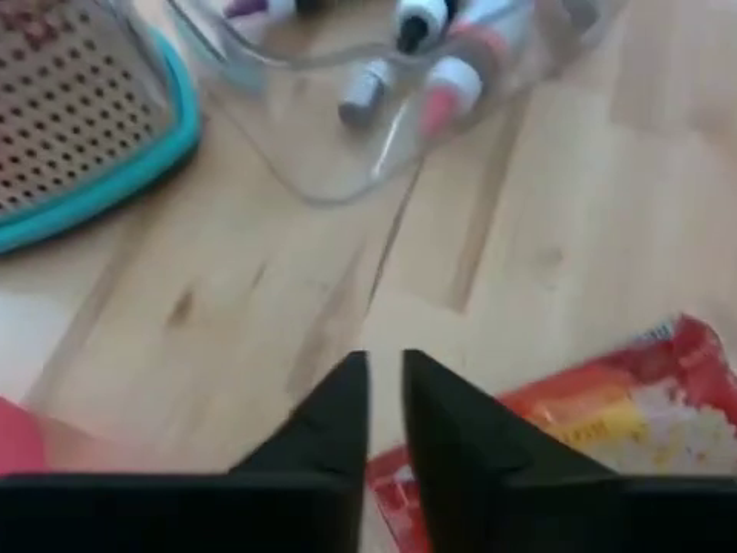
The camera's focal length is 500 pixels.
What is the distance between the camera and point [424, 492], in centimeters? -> 8.9 centimeters
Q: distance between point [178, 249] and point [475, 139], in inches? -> 6.5 inches
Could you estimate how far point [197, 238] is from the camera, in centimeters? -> 24.4 centimeters
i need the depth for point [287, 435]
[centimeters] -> 6.7 centimeters
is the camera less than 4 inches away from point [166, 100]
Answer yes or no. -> no
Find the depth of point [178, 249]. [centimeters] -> 24.2 centimeters
